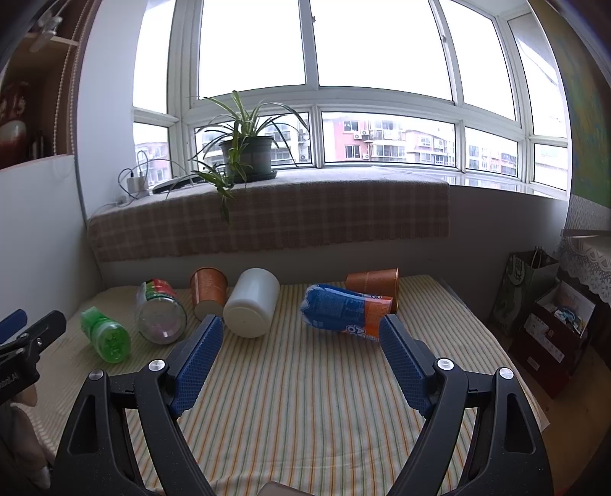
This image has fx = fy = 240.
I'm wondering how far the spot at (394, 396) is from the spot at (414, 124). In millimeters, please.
1308 mm or so.
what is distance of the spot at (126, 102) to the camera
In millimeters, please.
Somewhere near 518 mm.
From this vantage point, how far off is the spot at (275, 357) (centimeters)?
Maybe 28.6 cm.
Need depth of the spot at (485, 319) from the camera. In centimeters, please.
Depth: 59.0 cm.
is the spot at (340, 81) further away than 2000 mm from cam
No.
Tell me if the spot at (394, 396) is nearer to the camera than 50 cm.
Yes.
